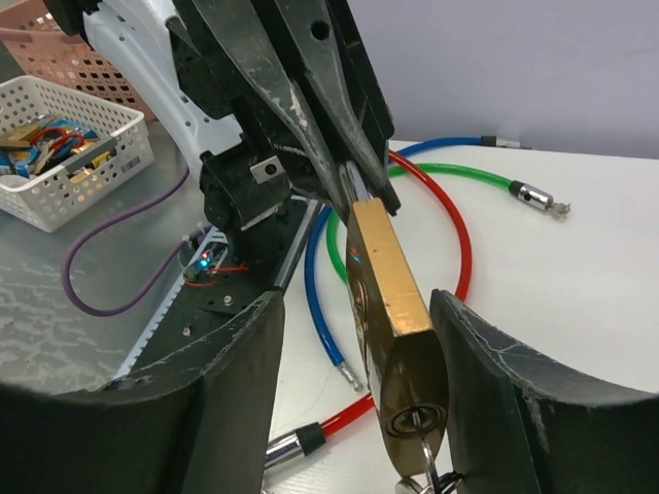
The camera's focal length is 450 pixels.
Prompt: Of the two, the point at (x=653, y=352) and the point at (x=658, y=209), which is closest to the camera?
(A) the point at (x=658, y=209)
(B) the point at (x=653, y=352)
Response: B

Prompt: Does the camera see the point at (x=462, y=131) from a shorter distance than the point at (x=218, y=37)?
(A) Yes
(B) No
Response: B

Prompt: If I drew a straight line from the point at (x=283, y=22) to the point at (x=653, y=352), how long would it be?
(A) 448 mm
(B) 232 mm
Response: A

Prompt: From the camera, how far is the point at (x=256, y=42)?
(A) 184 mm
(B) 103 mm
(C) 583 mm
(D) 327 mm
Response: A

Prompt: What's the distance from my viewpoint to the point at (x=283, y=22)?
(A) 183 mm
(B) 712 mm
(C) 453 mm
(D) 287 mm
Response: A

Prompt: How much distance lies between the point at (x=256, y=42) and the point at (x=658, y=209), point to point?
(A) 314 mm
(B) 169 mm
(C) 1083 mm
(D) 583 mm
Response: D

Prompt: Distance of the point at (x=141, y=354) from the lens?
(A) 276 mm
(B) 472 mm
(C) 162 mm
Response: B

